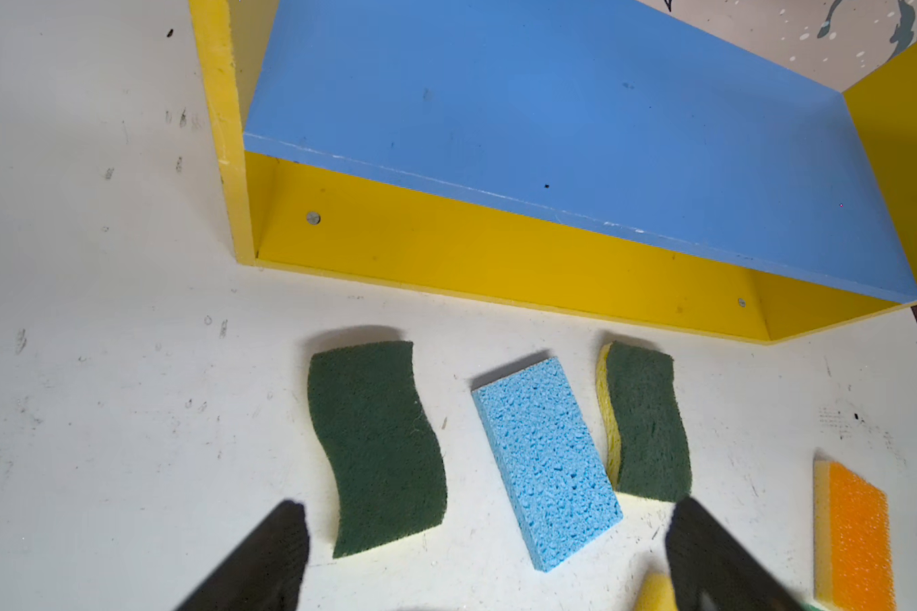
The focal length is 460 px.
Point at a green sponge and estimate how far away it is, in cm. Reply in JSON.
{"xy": [372, 427], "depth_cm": 28.4}
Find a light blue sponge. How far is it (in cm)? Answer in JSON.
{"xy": [552, 469], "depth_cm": 32.9}
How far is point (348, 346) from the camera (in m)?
0.32
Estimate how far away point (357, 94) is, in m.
0.23
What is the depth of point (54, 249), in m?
0.27
